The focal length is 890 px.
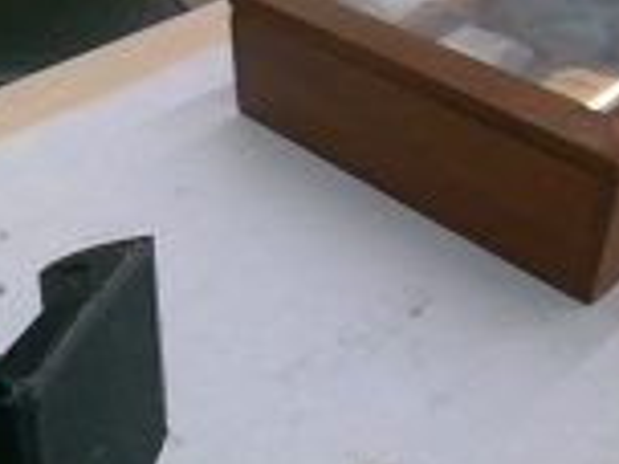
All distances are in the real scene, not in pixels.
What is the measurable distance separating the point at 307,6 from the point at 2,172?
0.15 metres

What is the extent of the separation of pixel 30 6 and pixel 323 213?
0.86 metres

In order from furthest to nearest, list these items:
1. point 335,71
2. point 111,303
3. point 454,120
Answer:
point 335,71, point 454,120, point 111,303

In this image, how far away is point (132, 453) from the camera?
0.328 ft

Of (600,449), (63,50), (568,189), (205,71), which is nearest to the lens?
(600,449)

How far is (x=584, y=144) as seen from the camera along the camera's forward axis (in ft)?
0.92

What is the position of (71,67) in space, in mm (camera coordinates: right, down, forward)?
(-123, -85, 471)

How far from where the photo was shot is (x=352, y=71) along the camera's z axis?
34.7 centimetres

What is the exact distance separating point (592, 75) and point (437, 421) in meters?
0.15

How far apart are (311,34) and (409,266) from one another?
0.339ft

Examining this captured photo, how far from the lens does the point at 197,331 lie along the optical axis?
0.30m

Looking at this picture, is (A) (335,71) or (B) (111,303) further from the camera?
(A) (335,71)

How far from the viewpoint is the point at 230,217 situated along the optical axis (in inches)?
13.95

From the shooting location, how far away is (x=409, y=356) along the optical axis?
29.1 centimetres

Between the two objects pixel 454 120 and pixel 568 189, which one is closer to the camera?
pixel 568 189

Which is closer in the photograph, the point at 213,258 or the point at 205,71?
the point at 213,258

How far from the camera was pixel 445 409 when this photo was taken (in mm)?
272

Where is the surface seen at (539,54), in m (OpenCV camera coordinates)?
(0.092, -0.070, 0.351)

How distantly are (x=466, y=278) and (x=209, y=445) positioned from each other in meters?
0.12

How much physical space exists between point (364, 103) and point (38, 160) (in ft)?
0.48

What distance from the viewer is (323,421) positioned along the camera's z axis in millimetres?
270

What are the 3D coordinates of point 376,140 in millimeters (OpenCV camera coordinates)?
(27, -36, 354)

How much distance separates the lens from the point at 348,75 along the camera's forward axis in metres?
0.35
